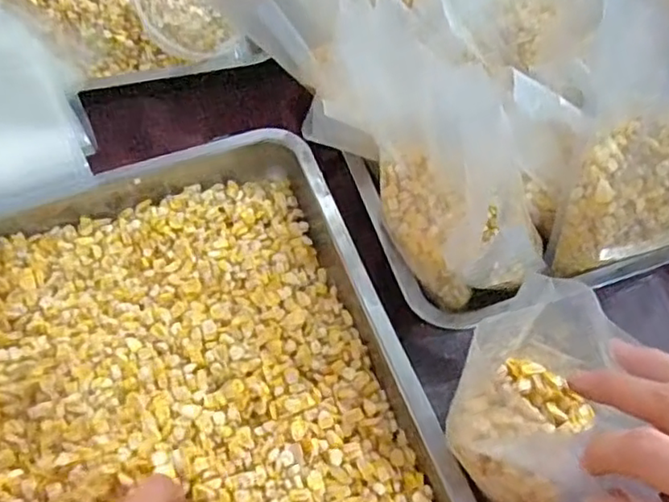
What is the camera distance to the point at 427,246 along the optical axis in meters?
0.434

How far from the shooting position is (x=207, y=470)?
0.392m

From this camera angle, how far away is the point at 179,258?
0.500 meters

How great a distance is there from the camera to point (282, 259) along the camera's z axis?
1.635 ft

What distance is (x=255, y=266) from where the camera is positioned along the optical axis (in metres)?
0.489

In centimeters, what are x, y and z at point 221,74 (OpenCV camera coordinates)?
(-10.6, -16.7, 60.4)

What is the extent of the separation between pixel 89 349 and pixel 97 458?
0.084 meters

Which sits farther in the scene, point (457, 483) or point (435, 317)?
point (435, 317)

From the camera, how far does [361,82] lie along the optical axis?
42.8cm

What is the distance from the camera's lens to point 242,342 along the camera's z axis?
1.470 ft

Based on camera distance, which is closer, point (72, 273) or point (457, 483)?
point (457, 483)

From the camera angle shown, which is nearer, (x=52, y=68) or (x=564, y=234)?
(x=564, y=234)

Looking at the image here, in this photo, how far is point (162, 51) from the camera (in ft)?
2.125

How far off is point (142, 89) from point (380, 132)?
27.4 centimetres

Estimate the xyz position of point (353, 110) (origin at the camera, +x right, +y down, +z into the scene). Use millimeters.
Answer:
(14, -98, 436)

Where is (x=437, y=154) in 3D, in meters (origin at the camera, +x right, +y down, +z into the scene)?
(0.071, -0.066, 0.422)

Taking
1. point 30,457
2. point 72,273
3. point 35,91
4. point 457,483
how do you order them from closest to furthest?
point 457,483
point 30,457
point 72,273
point 35,91

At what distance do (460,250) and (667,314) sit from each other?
0.169 meters

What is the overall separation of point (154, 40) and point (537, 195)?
16.36 inches

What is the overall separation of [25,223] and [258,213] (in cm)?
18.6

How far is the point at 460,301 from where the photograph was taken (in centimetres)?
45.1

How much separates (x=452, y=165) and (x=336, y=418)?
7.42 inches

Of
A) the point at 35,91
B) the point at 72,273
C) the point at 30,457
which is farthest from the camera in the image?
the point at 35,91
